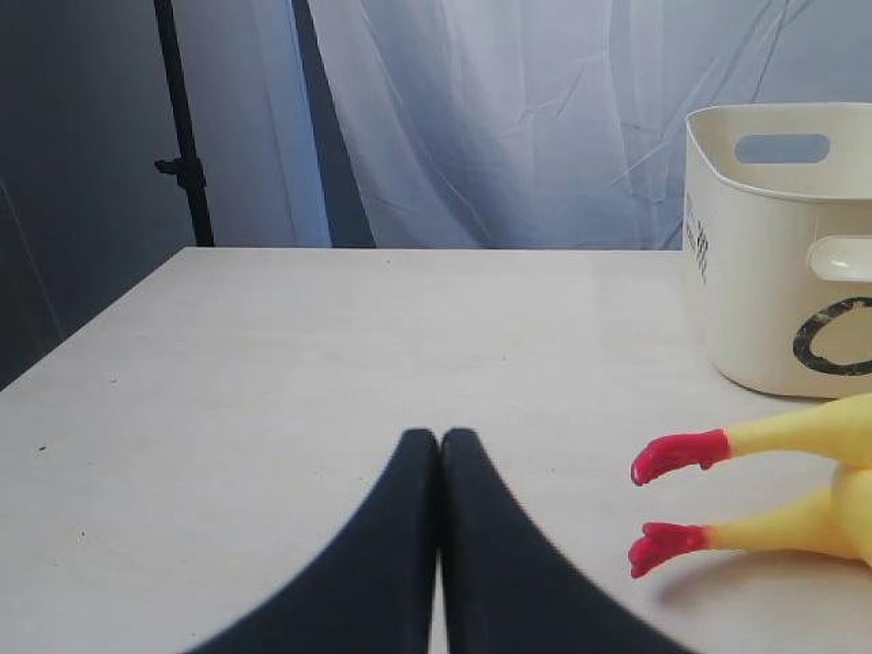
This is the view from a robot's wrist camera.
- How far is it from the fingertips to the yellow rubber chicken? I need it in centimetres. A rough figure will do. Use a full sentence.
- The yellow rubber chicken lies roughly 28 cm from the fingertips.
